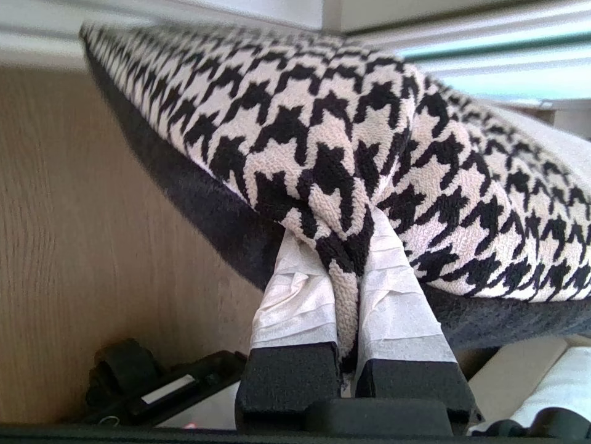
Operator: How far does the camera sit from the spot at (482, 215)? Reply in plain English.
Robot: That's 141 millimetres.
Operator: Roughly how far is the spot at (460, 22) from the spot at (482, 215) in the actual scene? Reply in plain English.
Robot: roughly 556 millimetres
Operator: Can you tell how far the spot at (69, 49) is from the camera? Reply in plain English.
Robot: Roughly 515 millimetres.
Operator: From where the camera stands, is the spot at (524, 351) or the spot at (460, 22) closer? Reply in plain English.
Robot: That would be the spot at (460, 22).
